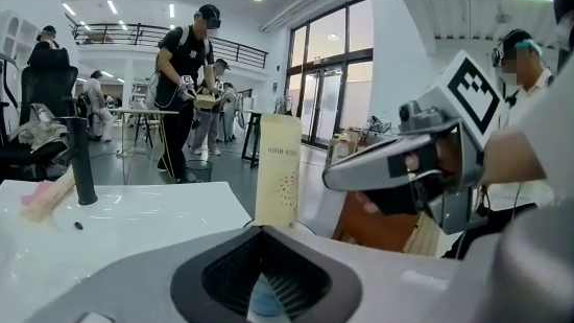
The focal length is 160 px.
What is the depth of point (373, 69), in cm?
279.9
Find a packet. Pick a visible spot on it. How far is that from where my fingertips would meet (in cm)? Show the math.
Where the fingertips would meet: at (275, 222), depth: about 11.0 cm
Packet: at (277, 169), depth: about 16.5 cm
Forward = object depth - fingertip depth = 16.5 - 11.0 = 5.5 cm
Right of the fingertips: about 0.5 cm
Down from the fingertips: about -3.2 cm
Straight-line distance = sqrt(forward^2 + right^2 + down^2) = sqrt(5.5^2 + 0.5^2 + (-3.2)^2) = 6.4 cm
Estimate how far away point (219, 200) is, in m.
0.361
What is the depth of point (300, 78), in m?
5.179
